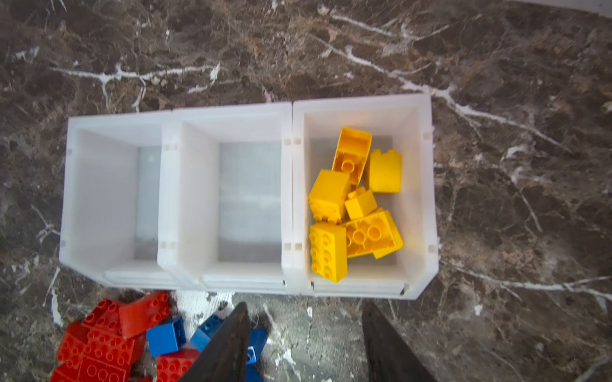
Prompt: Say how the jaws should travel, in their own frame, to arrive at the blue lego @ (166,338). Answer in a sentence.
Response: That's 17.0 centimeters to the left, 18.2 centimeters down and 9.7 centimeters forward.

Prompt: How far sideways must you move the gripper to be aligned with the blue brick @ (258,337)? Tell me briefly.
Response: Roughly 5.4 centimeters to the left for the blue brick @ (258,337).

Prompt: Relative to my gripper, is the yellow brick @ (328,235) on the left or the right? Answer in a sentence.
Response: For the yellow brick @ (328,235), it's right.

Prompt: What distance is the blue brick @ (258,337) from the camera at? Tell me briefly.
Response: Maybe 24.9 centimeters.

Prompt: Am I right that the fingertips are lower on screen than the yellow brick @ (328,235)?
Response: Yes.

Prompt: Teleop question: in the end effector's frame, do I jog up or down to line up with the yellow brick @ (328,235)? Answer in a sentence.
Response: In gripper coordinates, the vertical direction toward the yellow brick @ (328,235) is down.

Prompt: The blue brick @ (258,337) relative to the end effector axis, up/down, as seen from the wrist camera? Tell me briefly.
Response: Target offset 16.6 centimeters down.

